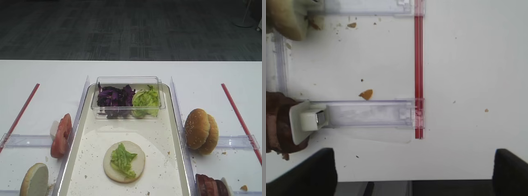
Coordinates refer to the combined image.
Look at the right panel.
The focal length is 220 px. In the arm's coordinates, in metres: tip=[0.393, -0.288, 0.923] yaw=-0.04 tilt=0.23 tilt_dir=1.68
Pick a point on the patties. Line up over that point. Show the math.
Patties: pixel (277, 121)
Going straight down, the gripper lands at: (418, 109)
Gap right in the picture ≈ -0.135 m
Gap up in the picture ≈ -0.001 m
Picture right, in the arm's axes = (cos(yaw), sin(yaw)) = (cos(-0.04), sin(-0.04)) = (0.999, -0.040)
Picture up, in the arm's axes = (-sin(yaw), cos(yaw)) = (0.040, 0.999)
Move = gap right × picture right + gap up × picture up = -0.135 × (0.999, -0.040) + (-0.001) × (0.040, 0.999) = (-0.135, 0.004) m
Goal = tip + move = (0.393, -0.288) + (-0.135, 0.004) = (0.258, -0.284) m
Distance to move = √((-0.135)² + 0.004²) = 0.135 m
Lined up already (within 0.02 m)? 0.135 ≥ 0.02, so no
